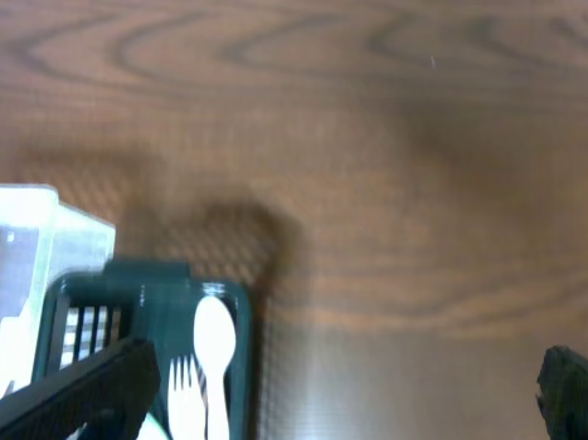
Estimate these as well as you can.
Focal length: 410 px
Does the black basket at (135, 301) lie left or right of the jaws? left
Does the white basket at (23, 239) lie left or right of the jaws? left
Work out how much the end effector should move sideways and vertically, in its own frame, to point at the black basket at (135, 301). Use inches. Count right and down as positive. [-6.6, 4.7]
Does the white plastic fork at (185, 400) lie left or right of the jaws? left
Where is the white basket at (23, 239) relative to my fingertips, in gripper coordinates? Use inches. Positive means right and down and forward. [-10.8, 3.2, 9.2]
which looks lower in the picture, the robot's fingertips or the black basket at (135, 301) the robot's fingertips
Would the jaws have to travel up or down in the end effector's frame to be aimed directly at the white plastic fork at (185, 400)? down
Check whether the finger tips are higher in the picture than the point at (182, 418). yes
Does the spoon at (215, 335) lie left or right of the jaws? left
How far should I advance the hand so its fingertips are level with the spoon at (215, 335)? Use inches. 7.0
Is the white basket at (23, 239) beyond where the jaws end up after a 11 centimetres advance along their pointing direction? yes
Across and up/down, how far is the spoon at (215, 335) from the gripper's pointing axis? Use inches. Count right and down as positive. [-4.0, 5.4]
